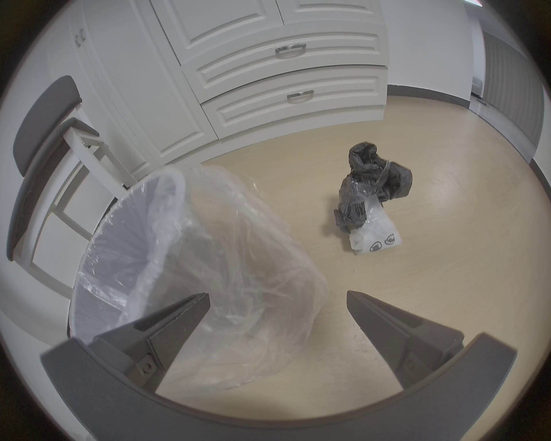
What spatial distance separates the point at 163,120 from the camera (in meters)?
0.494

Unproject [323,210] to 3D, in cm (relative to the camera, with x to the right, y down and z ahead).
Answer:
(11.4, -2.5, 34.6)

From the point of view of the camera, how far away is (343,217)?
228 millimetres

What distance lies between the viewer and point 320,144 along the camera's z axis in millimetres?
520

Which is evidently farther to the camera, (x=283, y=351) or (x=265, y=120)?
(x=265, y=120)

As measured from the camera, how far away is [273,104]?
0.517 metres

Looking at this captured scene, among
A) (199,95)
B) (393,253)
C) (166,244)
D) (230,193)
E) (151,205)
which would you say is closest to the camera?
(166,244)

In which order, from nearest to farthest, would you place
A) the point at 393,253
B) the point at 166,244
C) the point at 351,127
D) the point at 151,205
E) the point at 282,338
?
the point at 166,244
the point at 151,205
the point at 282,338
the point at 393,253
the point at 351,127

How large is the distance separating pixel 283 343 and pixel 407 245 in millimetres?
302

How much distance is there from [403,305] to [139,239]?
45.1 cm

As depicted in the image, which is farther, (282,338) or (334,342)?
(282,338)

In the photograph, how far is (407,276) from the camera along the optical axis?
0.209m

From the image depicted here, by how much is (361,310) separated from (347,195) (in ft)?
0.629

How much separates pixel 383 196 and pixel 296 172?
0.296m

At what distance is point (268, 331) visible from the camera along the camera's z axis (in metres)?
0.224

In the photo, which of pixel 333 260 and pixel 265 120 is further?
pixel 265 120

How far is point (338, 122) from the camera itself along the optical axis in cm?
58.3

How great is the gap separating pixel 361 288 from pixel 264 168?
1.503 ft

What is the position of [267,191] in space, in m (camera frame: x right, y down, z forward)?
(-0.025, -0.086, 0.436)

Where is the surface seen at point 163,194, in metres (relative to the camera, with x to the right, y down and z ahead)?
(-0.132, -0.031, 0.148)

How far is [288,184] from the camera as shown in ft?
1.416

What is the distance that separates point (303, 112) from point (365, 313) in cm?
70.4

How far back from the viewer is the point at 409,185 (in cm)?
15.4
